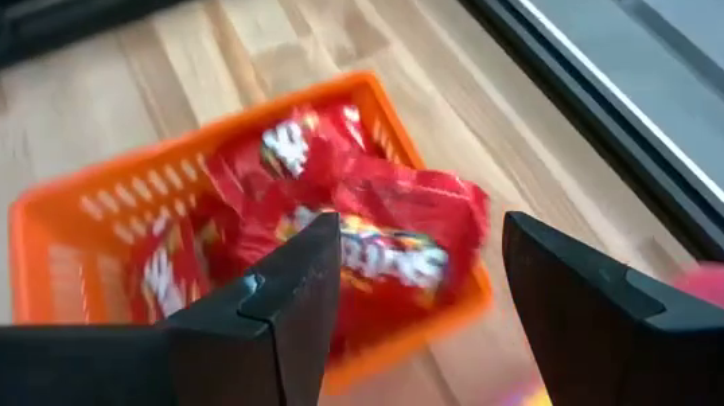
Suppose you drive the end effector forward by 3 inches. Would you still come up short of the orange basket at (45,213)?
Nope.
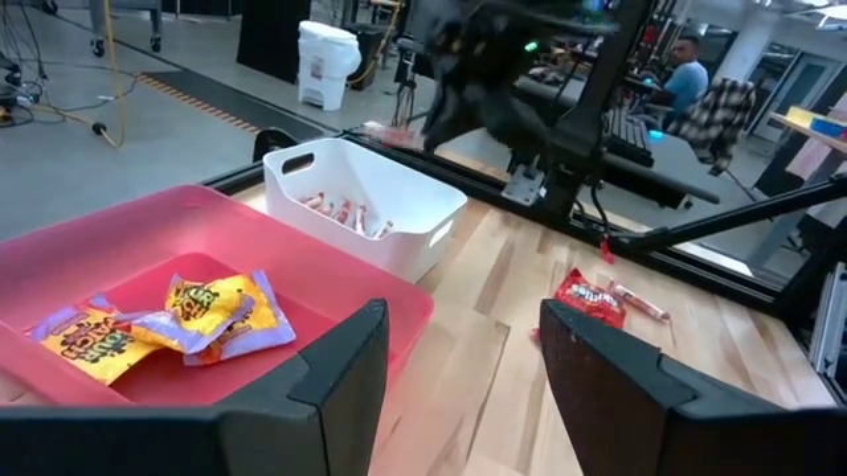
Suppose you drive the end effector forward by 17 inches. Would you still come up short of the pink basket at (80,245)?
Nope.
